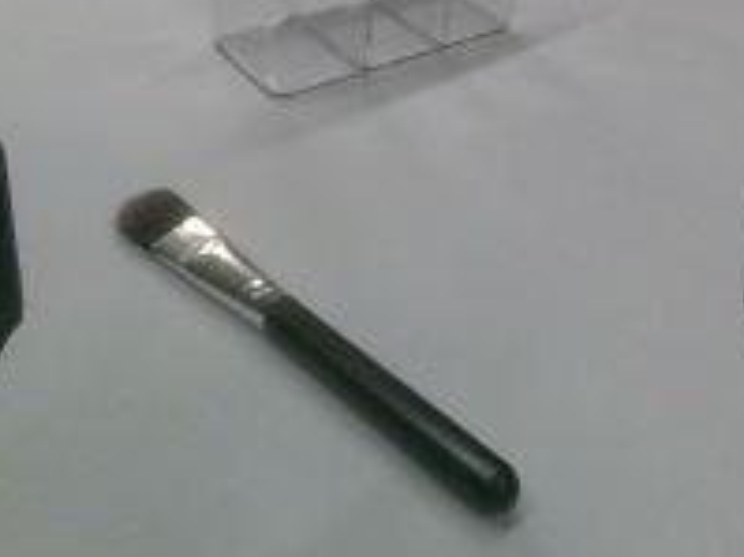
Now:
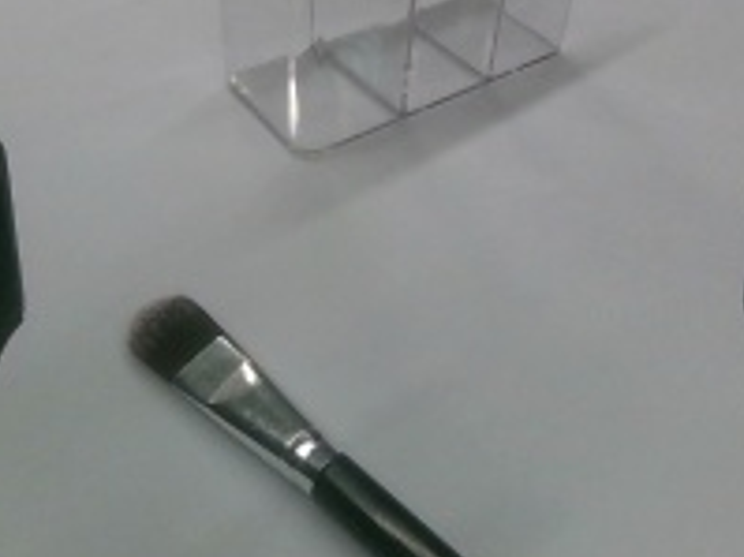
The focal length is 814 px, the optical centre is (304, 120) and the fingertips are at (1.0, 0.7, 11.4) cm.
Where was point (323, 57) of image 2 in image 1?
[297, 25]
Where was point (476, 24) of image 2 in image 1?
[434, 5]
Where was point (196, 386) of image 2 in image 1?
[172, 251]
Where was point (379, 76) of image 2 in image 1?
[346, 39]
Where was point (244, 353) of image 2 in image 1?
[216, 233]
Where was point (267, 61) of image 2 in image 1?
[248, 27]
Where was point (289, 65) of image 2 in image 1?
[266, 29]
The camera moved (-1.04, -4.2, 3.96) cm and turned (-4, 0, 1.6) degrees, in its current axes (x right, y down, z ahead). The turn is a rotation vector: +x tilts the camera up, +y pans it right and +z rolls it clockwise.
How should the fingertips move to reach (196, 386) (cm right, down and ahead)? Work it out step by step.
In image 1: (172, 251)
Lens distortion: small
Corrected for the turn = (172, 251) rotated by (4, 0, -1.6) degrees = (176, 197)
Parallax in y = 197 - 386 = -189 px
Pixels from centre = 197 - 120 = 77 px
Depth = (focal length · move down - pixels from centre · move ahead) / parallax = (814 · (-4.2) - 77 · 3.96) / (-189) = (-3418.8 - 304.92) / (-189) = -3723.72 / (-189) = 19.7 cm
Right of the camera = (x - centre x) · depth / focal length = (196 - 304) · 19.7 / 814 = -2.6 cm
Down from the camera = (y - centre y) · depth / focal length = (386 - 120) · 19.7 / 814 = 6.4 cm
Offset = (right, down, depth) - fingertips = (-2.6, 6.4, 19.7) - (1.0, 0.7, 11.4) = (-3.6, 5.7, 8.3) cm
Between the fingers? no
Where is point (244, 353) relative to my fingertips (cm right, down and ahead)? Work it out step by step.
In image 1: (216, 233)
Lens distortion: small
Corrected for the turn = (216, 233) rotated by (4, 0, -1.6) degrees = (219, 178)
Parallax in y = 178 - 353 = -175 px
Pixels from centre = 178 - 120 = 58 px
Depth = (focal length · move down - pixels from centre · move ahead) / parallax = (814 · (-4.2) - 58 · 3.96) / (-175) = (-3418.8 - 229.68) / (-175) = -3648.48 / (-175) = 20.8 cm
Right of the camera = (x - centre x) · depth / focal length = (244 - 304) · 20.8 / 814 = -1.5 cm
Down from the camera = (y - centre y) · depth / focal length = (353 - 120) · 20.8 / 814 = 6.0 cm
Offset = (right, down, depth) - fingertips = (-1.5, 6.0, 20.8) - (1.0, 0.7, 11.4) = (-2.5, 5.3, 9.4) cm
Between the fingers? no
